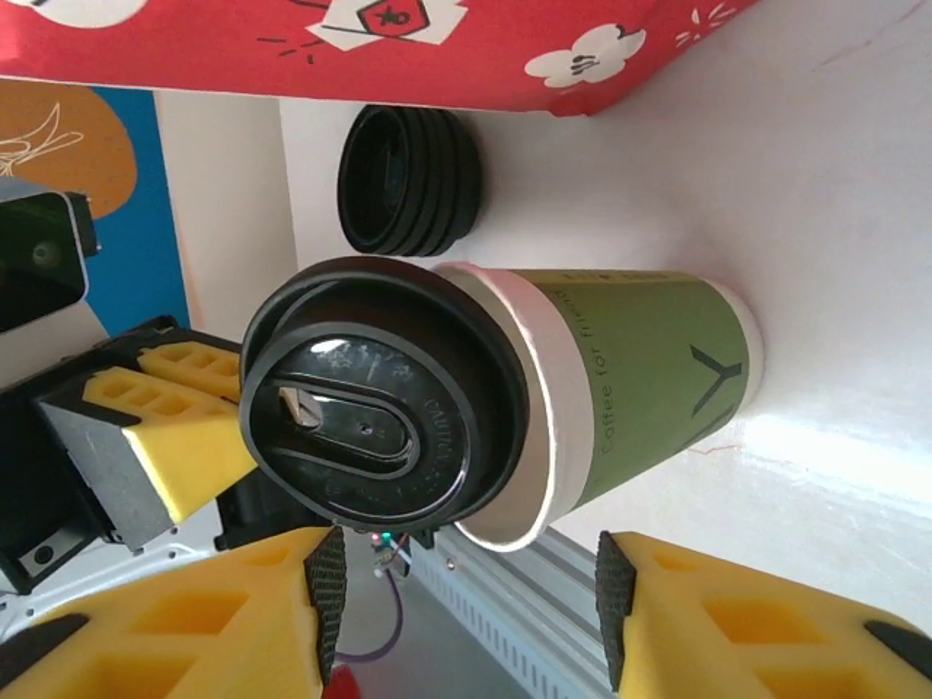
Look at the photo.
how far do I still have to push forward to be even with the lid at pixel (380, 409)
In centimetres, please.
6 centimetres
The lid at pixel (380, 409), left of the hand or right of it?
left
